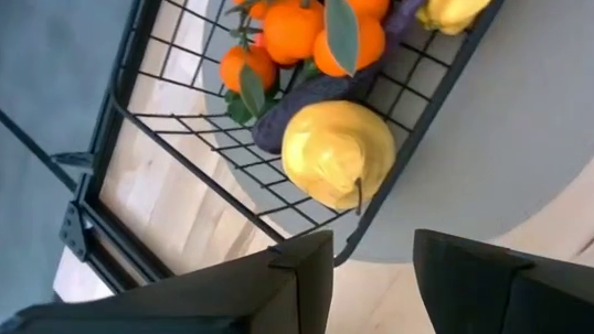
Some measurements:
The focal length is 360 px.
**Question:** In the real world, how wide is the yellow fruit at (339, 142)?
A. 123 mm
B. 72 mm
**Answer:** B. 72 mm

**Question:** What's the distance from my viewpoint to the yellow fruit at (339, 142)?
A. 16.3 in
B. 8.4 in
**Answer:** B. 8.4 in

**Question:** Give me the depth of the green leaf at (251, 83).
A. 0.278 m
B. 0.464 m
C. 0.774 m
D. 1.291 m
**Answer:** A. 0.278 m

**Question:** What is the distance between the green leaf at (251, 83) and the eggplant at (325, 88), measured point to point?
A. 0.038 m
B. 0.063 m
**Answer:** B. 0.063 m

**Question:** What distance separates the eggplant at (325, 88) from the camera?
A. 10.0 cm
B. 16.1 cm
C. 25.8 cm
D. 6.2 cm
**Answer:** C. 25.8 cm

